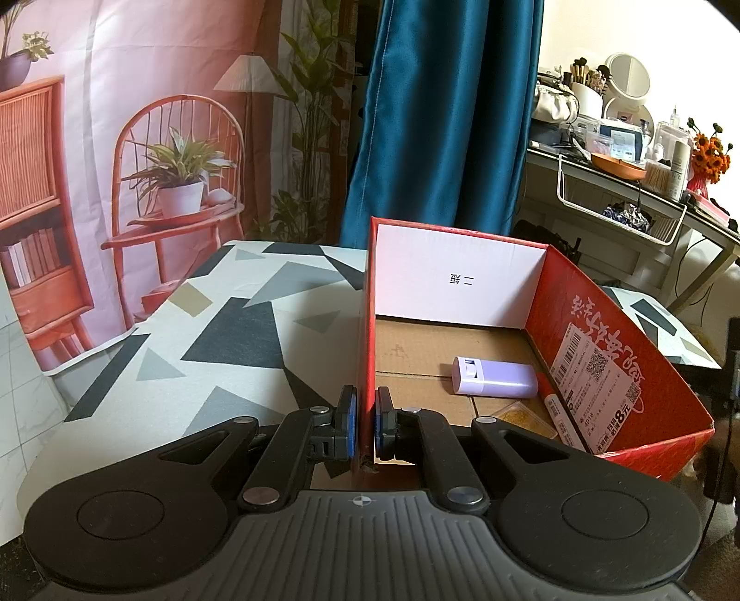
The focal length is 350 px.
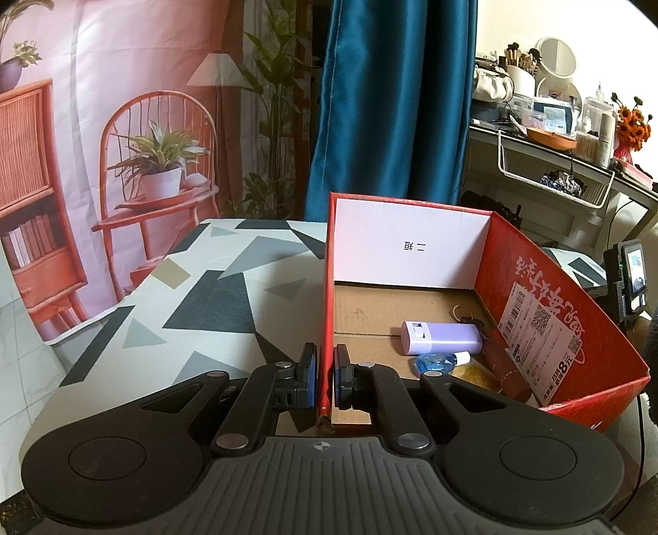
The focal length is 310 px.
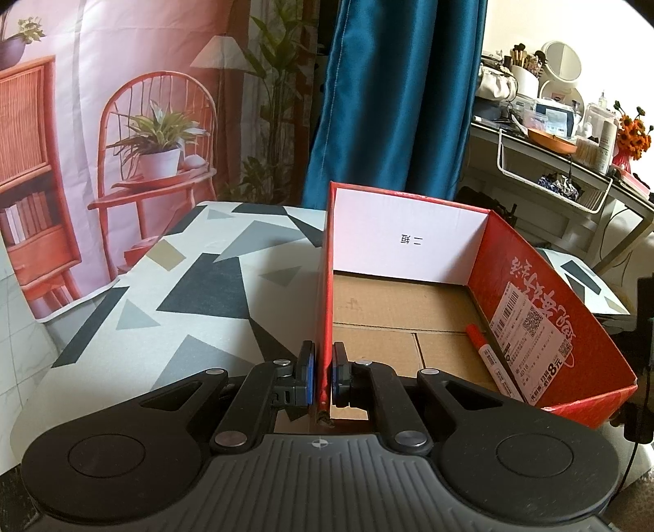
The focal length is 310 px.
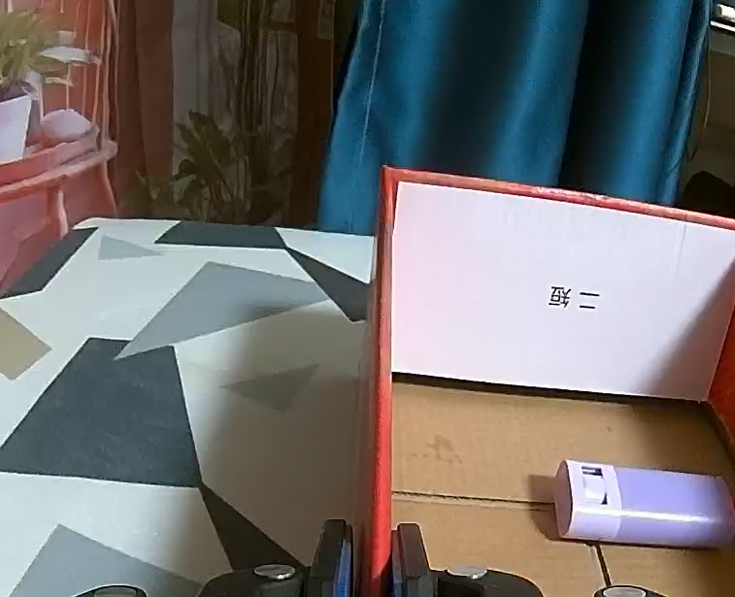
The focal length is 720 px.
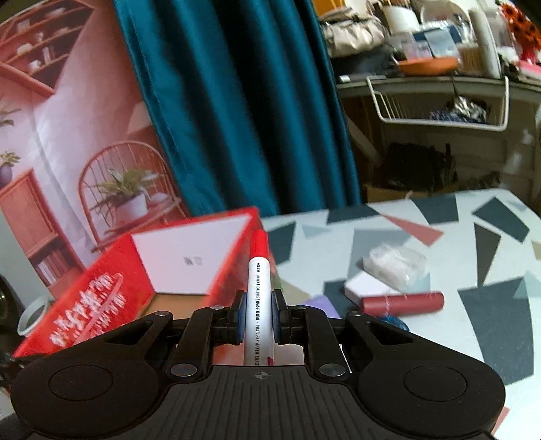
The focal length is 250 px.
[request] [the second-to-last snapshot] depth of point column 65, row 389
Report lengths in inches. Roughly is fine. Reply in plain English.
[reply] Somewhere near 14 inches.
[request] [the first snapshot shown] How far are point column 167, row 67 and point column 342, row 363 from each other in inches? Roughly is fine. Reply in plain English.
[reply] The distance is about 31 inches.
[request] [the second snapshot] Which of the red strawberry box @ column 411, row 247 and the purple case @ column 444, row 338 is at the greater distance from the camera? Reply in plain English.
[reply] Looks like the red strawberry box.
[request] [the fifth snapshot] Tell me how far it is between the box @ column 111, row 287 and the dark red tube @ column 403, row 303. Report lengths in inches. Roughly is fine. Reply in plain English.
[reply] Somewhere around 15 inches.
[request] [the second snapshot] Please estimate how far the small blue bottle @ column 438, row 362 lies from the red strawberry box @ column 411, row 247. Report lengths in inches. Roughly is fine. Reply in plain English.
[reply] My estimate is 6 inches.
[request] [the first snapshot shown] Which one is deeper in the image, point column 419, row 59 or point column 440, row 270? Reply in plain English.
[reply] Point column 419, row 59 is further.
